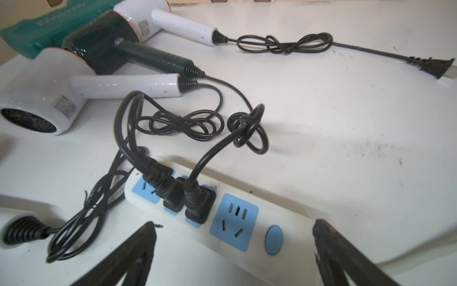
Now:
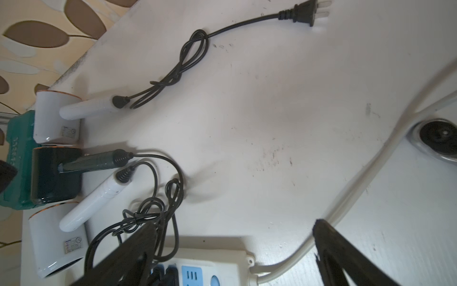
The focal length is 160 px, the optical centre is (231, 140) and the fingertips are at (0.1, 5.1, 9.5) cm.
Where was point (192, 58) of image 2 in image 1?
[311, 46]
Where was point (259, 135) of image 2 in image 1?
[365, 126]
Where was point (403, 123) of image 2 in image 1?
out of view
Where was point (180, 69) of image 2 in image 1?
[295, 47]
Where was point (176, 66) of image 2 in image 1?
[293, 43]
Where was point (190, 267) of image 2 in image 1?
[240, 200]
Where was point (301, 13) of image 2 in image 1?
[434, 65]
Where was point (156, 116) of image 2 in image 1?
[247, 65]
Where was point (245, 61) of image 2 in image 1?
[363, 71]
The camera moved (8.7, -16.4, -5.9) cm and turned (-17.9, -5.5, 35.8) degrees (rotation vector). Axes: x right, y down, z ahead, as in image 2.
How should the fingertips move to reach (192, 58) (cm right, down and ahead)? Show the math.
Same point in image 1: (311, 46)
Lens distortion: small
With the camera's turn undone = (311, 46) rotated by (17.9, 5.5, -35.8) degrees = (243, -97)
Disparity in y = -97 − 58 = -155 px
Pixels from centre = -97 − 140 = -237 px
Depth = (focal length × move down − pixels from centre × move ahead) ÷ disparity = (160 × (-16.4) − (-237) × (-5.9)) ÷ (-155) = (-2624 − 1398.3) ÷ (-155) = -4022.3 ÷ (-155) = 26.0 cm
Right of the camera ≈ -6.3 cm
Down from the camera ≈ -12.3 cm
Offset = (right, down, depth) − fingertips = (-6.3, -12.3, 26.0) − (0.1, 5.1, 9.5) = (-6.4, -17.4, 16.5) cm
Between the fingers? no
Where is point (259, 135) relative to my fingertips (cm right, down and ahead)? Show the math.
Same point in image 1: (365, 126)
Lens distortion: small
With the camera's turn undone = (365, 126) rotated by (17.9, 5.5, -35.8) degrees = (359, -36)
Disparity in y = -36 − 135 = -171 px
Pixels from centre = -36 − 140 = -176 px
Depth = (focal length × move down − pixels from centre × move ahead) ÷ disparity = (160 × (-16.4) − (-176) × (-5.9)) ÷ (-171) = (-2624 − 1038.4) ÷ (-171) = -3662.4 ÷ (-171) = 21.4 cm
Right of the camera ≈ 3.7 cm
Down from the camera ≈ -0.5 cm
Offset = (right, down, depth) − fingertips = (3.7, -0.5, 21.4) − (0.1, 5.1, 9.5) = (3.6, -5.6, 11.9) cm
Between the fingers? no
